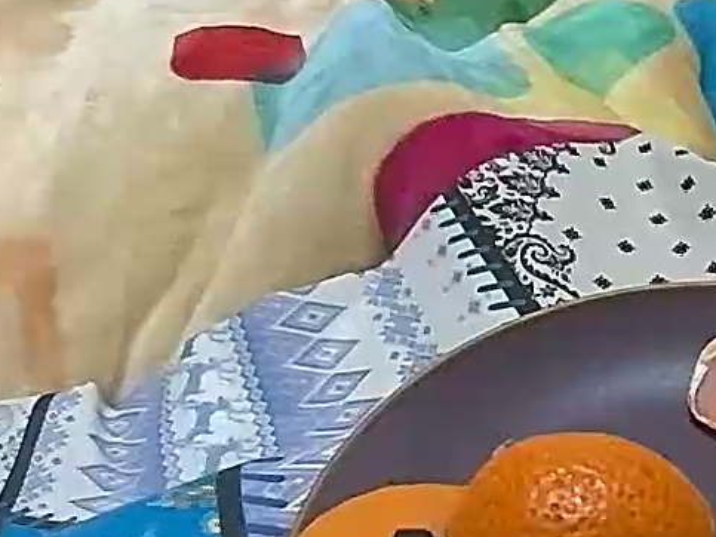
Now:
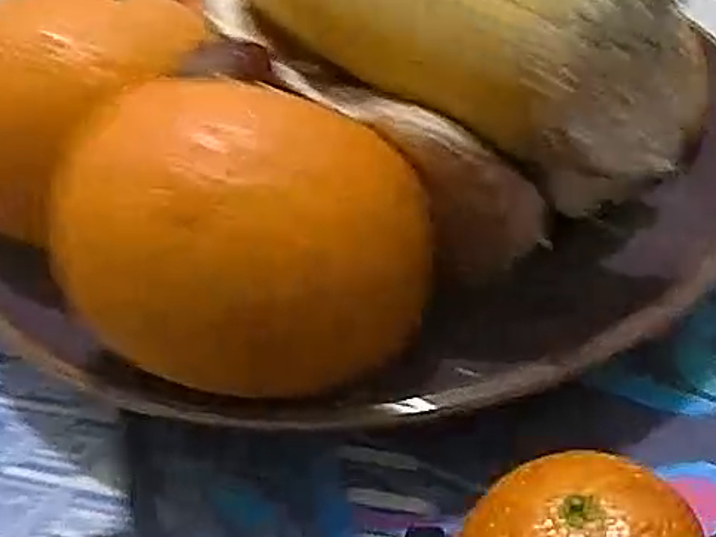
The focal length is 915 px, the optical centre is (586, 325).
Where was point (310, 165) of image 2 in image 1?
out of view
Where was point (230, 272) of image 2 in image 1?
out of view
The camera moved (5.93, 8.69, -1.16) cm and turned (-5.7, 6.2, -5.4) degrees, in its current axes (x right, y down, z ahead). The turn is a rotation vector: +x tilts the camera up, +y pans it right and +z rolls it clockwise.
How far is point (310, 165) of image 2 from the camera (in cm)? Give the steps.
Match in image 1: out of view, so can't triangulate
Depth by eye ≈ 12.8 cm
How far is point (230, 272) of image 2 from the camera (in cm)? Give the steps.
Match in image 1: out of view, so can't triangulate
Depth by eye ≈ 12.2 cm
